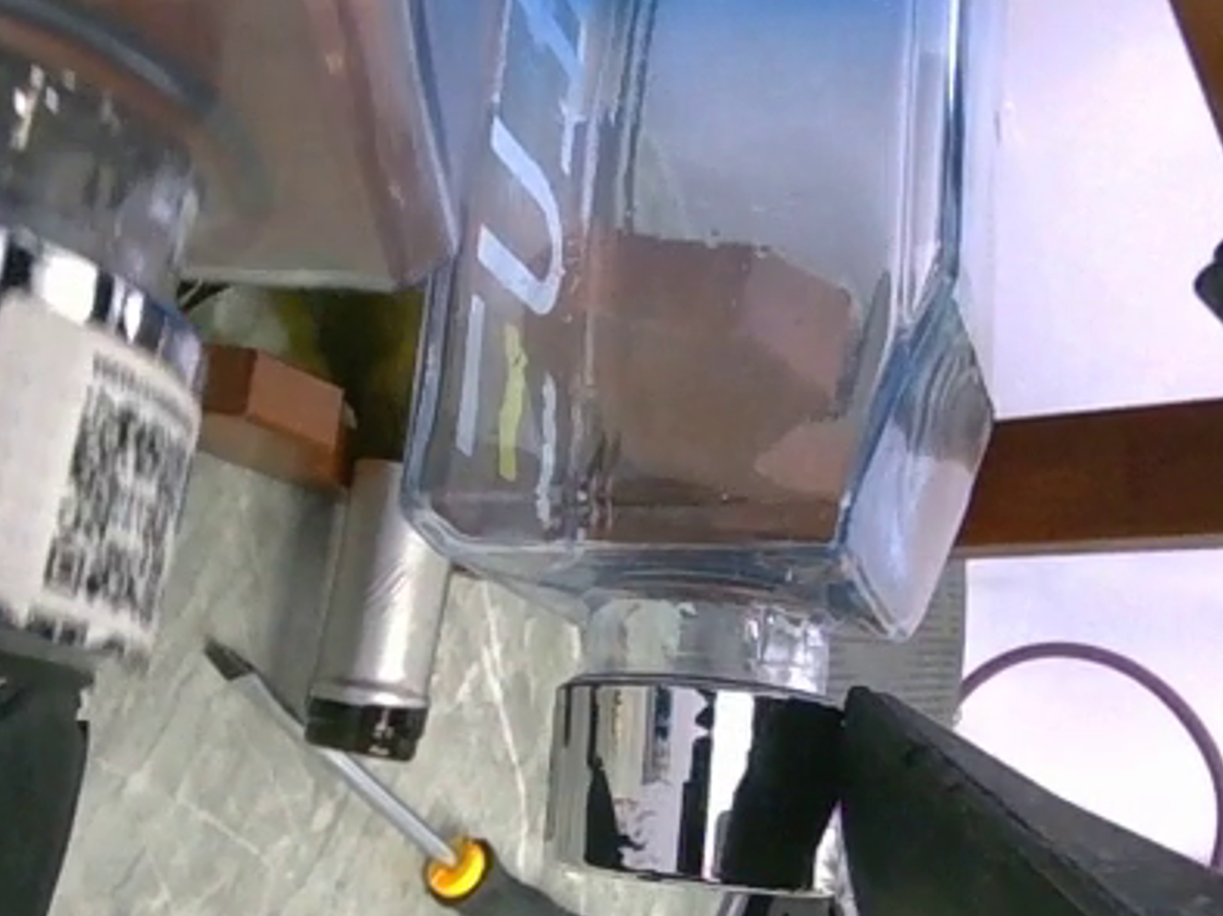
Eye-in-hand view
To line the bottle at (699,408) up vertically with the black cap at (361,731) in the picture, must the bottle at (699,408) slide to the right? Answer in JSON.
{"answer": "no"}
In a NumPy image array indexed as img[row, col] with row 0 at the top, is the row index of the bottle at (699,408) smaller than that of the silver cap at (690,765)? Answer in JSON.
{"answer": "yes"}
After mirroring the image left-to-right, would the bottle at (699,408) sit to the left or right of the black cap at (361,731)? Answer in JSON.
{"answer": "left"}
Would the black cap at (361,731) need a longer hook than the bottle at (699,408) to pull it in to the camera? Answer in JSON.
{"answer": "yes"}
